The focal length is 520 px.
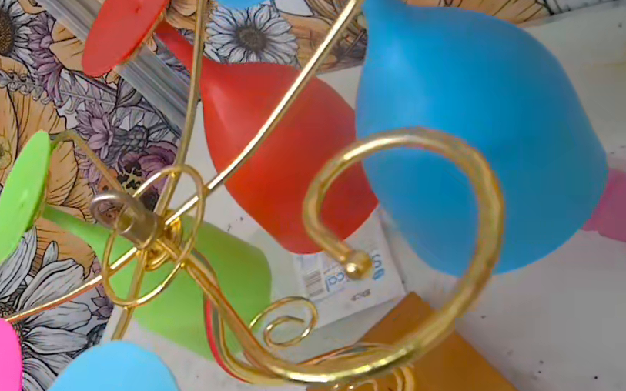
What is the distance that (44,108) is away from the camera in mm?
708

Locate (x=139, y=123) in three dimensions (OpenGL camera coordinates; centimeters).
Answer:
(-27.9, 11.4, -84.2)

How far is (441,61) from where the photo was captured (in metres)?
0.235

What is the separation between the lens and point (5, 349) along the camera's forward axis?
17.9 cm

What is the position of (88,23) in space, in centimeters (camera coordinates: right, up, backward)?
(-32.1, 23.7, -74.7)

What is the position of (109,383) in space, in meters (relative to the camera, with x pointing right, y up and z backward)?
(-0.053, -0.047, -0.128)

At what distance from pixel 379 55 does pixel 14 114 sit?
61.7 cm

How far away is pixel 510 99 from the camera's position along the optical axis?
24.0 cm

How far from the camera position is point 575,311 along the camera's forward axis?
433 millimetres

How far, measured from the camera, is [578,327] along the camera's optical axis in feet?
1.400

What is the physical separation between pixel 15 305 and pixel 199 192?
0.607 m

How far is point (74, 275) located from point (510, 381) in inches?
22.64

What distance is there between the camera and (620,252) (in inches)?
17.35

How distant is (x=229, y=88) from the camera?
0.293 m

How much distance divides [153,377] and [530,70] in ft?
0.613

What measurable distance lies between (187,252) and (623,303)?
34.3 centimetres

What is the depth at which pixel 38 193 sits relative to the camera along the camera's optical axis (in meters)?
0.251

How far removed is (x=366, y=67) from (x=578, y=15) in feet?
1.240
